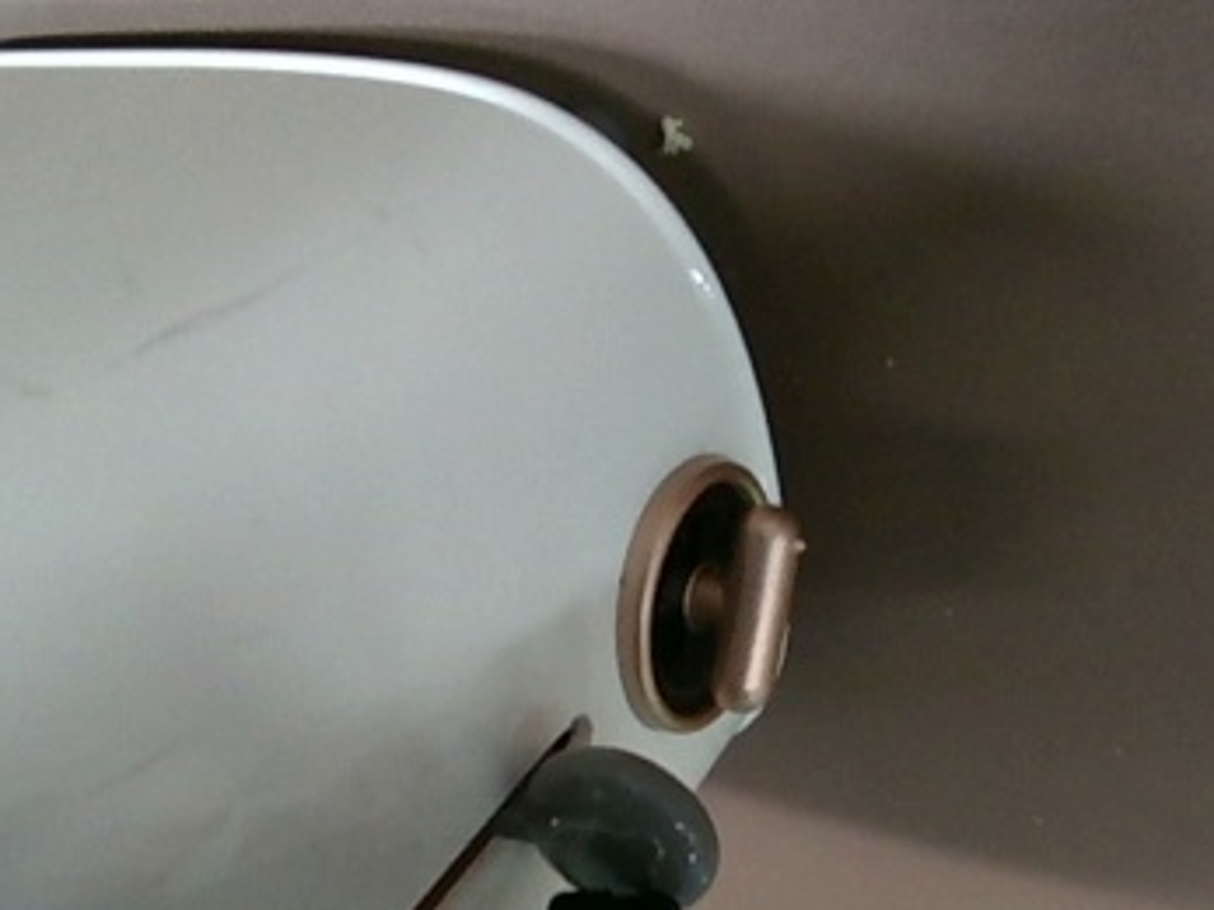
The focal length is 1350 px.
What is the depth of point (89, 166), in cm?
18.5
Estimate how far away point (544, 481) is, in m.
0.166
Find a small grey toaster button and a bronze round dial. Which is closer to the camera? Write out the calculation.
Small grey toaster button: at (620, 824), depth ≈ 15.2 cm
Bronze round dial: at (715, 593), depth ≈ 19.2 cm
Comparison: 15.2 < 19.2
Closer to the camera: small grey toaster button
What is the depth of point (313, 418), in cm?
14.7
